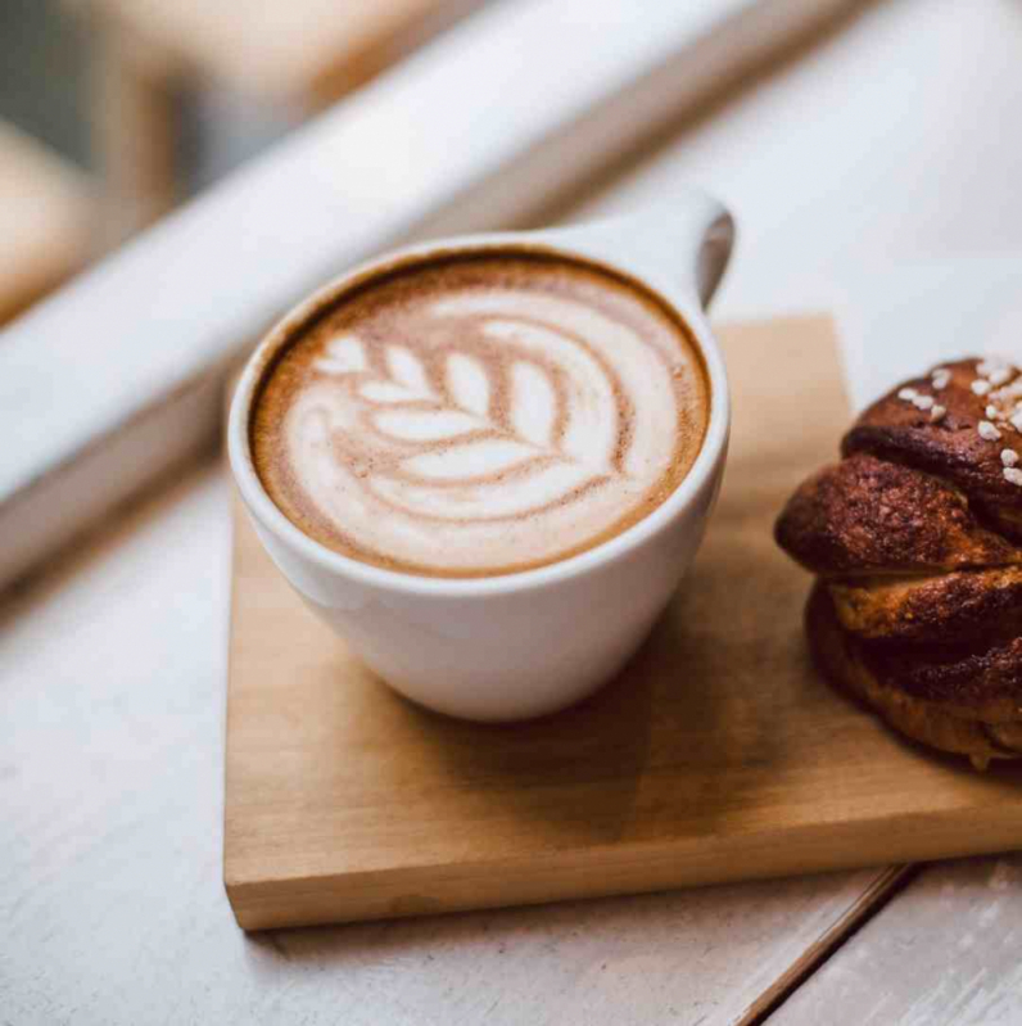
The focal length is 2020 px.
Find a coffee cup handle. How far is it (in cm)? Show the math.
Pixel: (664, 240)
Endpoints: (541, 233), (733, 245)
Size in the image = sqrt((733 - 541)^2 + (245 - 233)^2) = 192 px
Actual size: about 3.8 cm
Distance = focal length * actual size / size in the image = 2020 * 3.8 / 192 = 40.0 cm
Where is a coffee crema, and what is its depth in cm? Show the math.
Pixel: (482, 414)
Endpoints: (254, 444), (705, 383)
Size in the image = sqrt((705 - 254)^2 + (444 - 383)^2) = 455 px
Actual size: about 8.3 cm
Distance = focal length * actual size / size in the image = 2020 * 8.3 / 455 = 36.8 cm
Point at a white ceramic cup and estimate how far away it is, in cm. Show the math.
Pixel: (552, 600)
Endpoints: (406, 696), (710, 199)
Size in the image = sqrt((710 - 406)^2 + (696 - 199)^2) = 583 px
Actual size: about 10.2 cm
Distance = focal length * actual size / size in the image = 2020 * 10.2 / 583 = 35.3 cm
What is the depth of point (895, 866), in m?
0.37
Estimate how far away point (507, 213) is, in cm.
51.9
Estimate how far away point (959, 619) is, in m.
0.35
